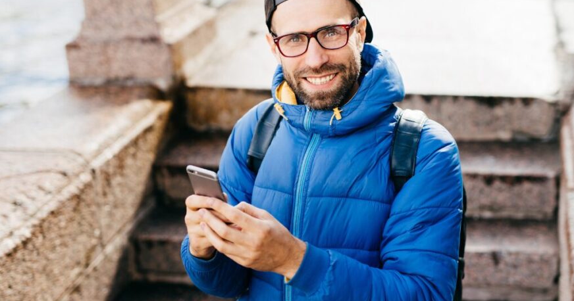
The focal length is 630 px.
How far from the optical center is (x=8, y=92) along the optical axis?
593cm

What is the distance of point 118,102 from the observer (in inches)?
155

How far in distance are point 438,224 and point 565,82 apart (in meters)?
2.77

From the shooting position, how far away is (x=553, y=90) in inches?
155

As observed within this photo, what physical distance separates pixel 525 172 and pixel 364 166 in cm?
214

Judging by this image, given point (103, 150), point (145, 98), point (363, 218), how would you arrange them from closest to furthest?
point (363, 218) → point (103, 150) → point (145, 98)

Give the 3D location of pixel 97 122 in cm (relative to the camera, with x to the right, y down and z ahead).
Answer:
(-110, -16, 363)

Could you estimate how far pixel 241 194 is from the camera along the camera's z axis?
2.05m

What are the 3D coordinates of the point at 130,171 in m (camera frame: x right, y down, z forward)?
(-0.92, 0.13, 3.72)

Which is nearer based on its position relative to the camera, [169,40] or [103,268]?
[103,268]

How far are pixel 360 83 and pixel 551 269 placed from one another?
2.06m

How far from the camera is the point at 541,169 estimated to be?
363 cm

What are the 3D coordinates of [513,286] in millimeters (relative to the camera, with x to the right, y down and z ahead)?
(1245, 752, 3486)

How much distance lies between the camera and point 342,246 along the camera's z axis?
1.80 meters

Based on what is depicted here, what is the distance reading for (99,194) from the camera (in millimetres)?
3326

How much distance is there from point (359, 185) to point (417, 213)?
185 millimetres

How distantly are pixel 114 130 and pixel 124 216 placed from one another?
514 mm

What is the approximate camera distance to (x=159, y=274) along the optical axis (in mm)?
3888

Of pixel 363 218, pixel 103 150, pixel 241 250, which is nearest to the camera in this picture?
pixel 241 250

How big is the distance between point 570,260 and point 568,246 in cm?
16

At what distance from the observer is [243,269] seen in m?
1.97

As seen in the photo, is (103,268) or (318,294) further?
(103,268)

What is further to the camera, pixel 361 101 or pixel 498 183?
pixel 498 183
